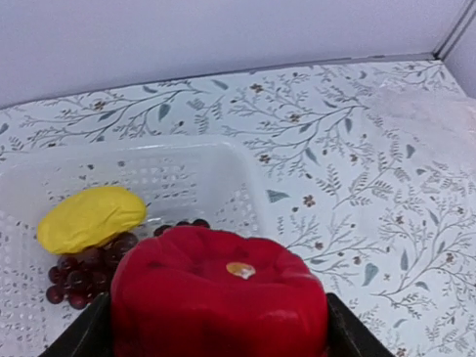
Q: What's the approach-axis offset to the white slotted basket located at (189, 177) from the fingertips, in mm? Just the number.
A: 236
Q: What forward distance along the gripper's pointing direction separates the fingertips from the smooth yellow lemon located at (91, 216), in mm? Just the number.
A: 174
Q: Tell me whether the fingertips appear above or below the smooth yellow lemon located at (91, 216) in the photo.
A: Below.
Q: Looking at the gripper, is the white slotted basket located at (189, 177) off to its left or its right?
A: left
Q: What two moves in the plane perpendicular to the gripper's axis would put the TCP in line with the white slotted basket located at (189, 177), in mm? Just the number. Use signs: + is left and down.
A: (28, 95)
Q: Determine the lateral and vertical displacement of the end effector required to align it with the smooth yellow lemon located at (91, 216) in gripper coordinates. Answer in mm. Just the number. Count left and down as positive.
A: (117, 102)
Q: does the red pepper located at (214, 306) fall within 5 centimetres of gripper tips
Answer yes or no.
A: Yes.
